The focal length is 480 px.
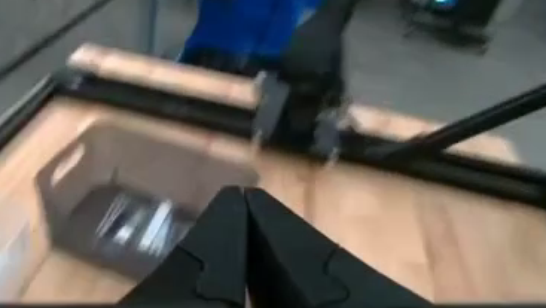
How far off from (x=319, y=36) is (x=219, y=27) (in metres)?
1.893

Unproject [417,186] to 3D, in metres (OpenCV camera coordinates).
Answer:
(0.194, 0.044, 0.701)

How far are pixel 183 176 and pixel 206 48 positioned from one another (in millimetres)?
2002

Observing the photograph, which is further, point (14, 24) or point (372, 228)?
point (14, 24)

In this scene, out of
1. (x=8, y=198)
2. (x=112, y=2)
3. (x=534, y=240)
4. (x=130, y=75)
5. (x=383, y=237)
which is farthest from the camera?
(x=112, y=2)

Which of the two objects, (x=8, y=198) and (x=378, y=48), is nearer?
(x=8, y=198)

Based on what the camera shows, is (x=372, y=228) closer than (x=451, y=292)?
No

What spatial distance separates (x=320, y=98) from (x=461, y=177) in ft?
0.751

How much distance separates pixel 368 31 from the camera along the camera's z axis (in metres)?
3.700

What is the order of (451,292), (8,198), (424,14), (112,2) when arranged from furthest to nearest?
(424,14)
(112,2)
(451,292)
(8,198)

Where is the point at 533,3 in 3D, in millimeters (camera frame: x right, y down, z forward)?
(2450, -1443, 4908)

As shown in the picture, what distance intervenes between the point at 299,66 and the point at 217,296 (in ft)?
1.889

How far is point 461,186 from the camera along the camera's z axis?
2.355 ft

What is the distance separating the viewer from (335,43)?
62.2 cm

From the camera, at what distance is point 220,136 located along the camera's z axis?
694 millimetres

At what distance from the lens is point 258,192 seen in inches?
4.10

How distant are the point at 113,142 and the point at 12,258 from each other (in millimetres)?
186

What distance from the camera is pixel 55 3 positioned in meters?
3.036

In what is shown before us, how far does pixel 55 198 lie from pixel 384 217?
393 mm

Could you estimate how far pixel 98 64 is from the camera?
77.5cm

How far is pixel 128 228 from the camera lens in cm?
50.5

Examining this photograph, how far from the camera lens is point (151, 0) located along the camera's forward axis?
2.170 metres

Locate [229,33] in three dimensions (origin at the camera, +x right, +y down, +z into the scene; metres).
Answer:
(-0.225, -0.618, 2.434)
